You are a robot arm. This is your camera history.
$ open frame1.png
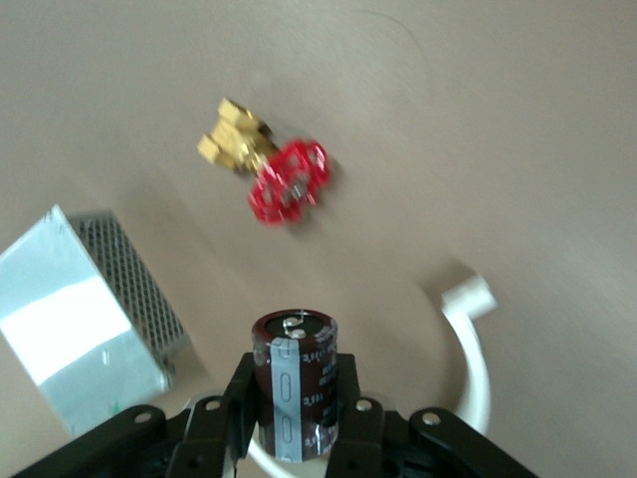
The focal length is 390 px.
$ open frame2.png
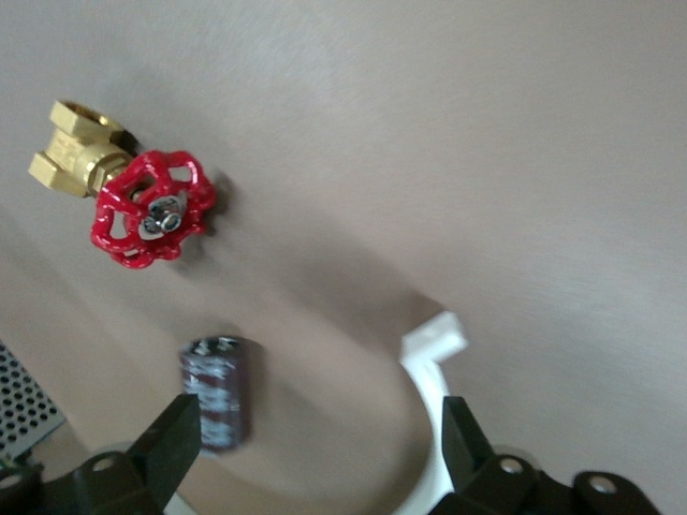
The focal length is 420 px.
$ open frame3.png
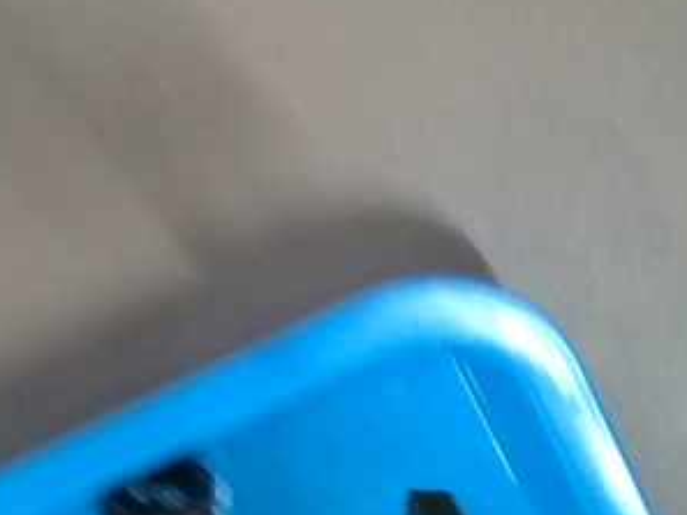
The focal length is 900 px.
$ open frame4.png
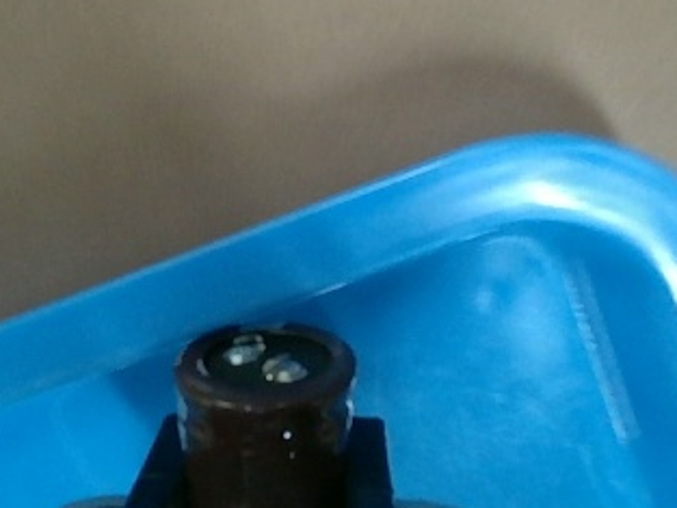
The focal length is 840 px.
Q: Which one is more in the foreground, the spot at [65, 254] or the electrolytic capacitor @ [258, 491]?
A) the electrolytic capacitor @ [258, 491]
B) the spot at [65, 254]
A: A
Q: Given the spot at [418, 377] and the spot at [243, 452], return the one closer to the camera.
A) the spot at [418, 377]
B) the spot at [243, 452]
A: B
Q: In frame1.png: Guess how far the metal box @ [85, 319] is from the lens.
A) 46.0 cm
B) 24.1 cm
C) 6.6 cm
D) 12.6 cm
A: B
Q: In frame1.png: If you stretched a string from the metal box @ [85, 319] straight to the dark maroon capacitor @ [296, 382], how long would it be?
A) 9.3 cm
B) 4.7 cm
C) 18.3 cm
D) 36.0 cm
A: C
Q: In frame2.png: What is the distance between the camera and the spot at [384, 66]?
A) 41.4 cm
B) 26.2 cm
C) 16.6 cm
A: C
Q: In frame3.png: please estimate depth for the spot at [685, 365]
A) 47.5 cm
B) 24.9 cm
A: B
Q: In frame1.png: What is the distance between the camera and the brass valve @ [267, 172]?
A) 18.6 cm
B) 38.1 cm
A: A
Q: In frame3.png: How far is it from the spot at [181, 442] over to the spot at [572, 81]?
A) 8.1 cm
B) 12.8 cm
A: B
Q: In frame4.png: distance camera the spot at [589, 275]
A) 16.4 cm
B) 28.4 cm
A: A
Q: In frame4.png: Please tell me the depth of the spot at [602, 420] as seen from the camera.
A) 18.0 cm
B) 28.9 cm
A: A
